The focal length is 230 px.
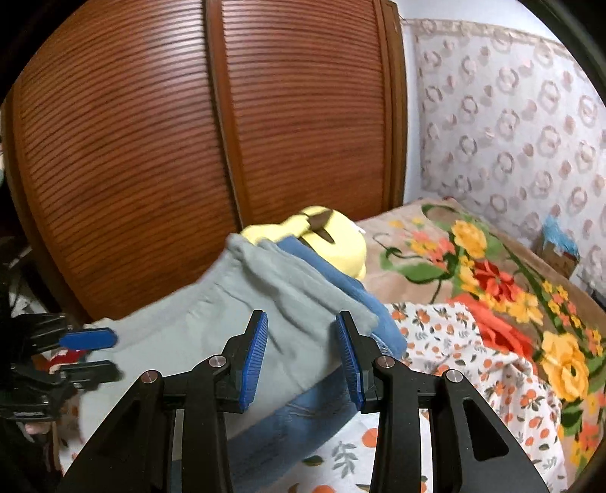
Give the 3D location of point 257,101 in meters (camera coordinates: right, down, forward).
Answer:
(-0.103, -0.517, 0.627)

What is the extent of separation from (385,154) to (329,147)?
380 millimetres

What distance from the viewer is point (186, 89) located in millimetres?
514

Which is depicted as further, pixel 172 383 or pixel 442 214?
pixel 442 214

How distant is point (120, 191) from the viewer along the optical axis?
54.2 cm

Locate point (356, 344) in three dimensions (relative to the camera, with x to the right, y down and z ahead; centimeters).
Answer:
(2.7, 3.0, 9.6)

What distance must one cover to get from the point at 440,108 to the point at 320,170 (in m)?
1.146

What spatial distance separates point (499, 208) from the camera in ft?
3.532

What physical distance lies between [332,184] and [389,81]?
61.2 cm

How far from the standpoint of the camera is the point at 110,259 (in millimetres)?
598

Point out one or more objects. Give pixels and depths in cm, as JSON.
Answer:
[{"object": "bed", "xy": [436, 262], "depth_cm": 67.3}]

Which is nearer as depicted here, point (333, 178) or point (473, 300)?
point (473, 300)

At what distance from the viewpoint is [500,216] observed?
1089mm

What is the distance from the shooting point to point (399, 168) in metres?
1.096

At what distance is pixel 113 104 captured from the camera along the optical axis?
0.416 meters

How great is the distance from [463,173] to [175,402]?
1.744 metres

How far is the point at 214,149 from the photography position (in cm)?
64.8

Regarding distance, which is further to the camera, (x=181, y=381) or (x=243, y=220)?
(x=243, y=220)
